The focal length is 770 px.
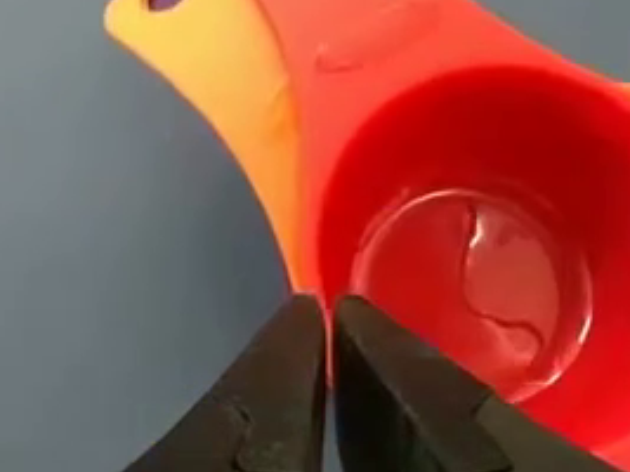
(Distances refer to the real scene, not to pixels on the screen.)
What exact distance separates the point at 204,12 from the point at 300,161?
42 mm

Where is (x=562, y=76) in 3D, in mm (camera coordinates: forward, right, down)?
(144, 46, -30)

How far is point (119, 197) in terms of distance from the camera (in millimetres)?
196

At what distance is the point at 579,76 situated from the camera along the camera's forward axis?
14.4 cm

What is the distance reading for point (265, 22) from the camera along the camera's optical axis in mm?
152

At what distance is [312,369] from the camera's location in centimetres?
8.1

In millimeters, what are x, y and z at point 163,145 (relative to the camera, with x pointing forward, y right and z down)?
(200, -40, -24)

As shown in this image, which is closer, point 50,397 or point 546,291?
point 546,291

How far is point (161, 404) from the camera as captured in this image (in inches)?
7.28

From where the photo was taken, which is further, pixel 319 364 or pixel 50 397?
pixel 50 397

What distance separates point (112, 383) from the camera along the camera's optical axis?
0.185m

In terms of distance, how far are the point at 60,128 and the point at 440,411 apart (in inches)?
6.15

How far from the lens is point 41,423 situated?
18.1 centimetres

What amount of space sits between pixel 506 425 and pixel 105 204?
0.146 meters

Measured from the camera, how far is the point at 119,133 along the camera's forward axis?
20.0 cm

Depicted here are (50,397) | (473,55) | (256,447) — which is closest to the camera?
(256,447)

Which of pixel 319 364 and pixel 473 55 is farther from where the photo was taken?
pixel 473 55

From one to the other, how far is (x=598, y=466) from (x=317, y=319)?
1.58 inches

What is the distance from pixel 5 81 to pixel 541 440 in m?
0.179

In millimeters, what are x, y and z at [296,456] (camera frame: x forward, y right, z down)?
(63, -2, 18)

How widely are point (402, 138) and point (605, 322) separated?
54 mm

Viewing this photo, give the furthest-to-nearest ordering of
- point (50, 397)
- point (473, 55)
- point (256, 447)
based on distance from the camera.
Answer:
point (50, 397)
point (473, 55)
point (256, 447)

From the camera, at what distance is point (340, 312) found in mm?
98
